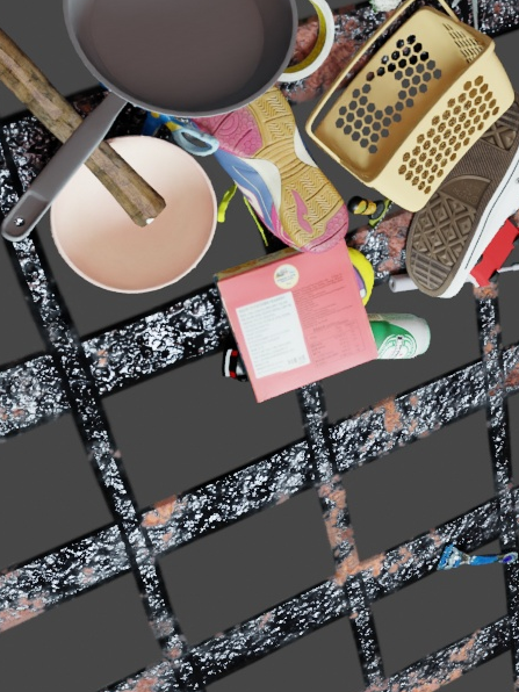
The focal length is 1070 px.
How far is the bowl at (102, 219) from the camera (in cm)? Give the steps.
Edges: (48, 214), (215, 214)
Real size across the view ≈ 15.9 cm
Apparent size = 215 - 48 = 167 px
Distance from the camera = focal length * real size / apparent size = 1070 * 15.9 / 167 = 101.9 cm
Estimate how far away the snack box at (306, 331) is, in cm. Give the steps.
Edges: (233, 336), (362, 291)
Real size across the view ≈ 14.7 cm
Apparent size = sqrt((362 - 233)^2 + (336 - 291)^2) = 137 px
Distance from the camera = focal length * real size / apparent size = 1070 * 14.7 / 137 = 114.8 cm
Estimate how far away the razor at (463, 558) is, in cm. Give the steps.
Edges: (438, 561), (517, 553)
Real size across the view ≈ 11.5 cm
Apparent size = sqrt((517 - 438)^2 + (561 - 553)^2) = 79 px
Distance from the camera = focal length * real size / apparent size = 1070 * 11.5 / 79 = 155.8 cm
